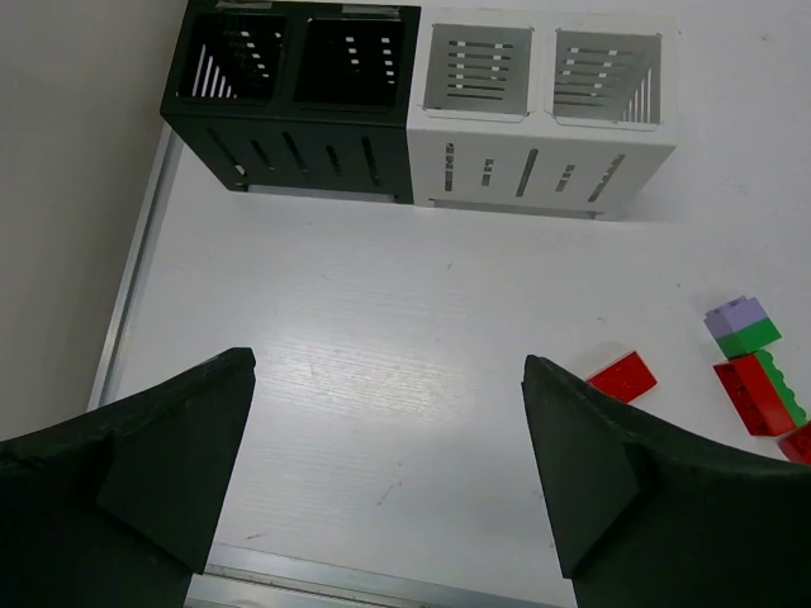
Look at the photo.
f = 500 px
- To slide the red studded plastic brick near column 795, row 446 away from the red lego near column 626, row 379, which way should I push it, left or right, from the camera's view?
= right
- If the image were flipped only top to bottom, which side of the red lego near column 626, row 379 would the red studded plastic brick near column 795, row 446 be on, right or left?
= right
